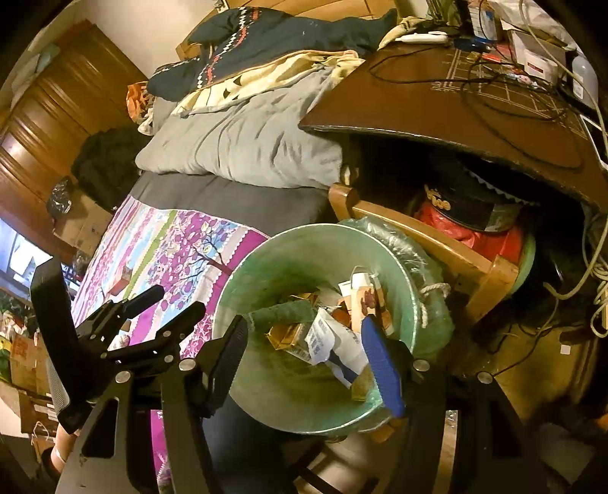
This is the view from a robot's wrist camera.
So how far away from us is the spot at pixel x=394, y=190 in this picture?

43.4 centimetres

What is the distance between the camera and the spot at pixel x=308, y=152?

35.6 centimetres

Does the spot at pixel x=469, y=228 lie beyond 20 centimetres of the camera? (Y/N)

Y

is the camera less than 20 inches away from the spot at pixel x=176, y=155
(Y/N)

N

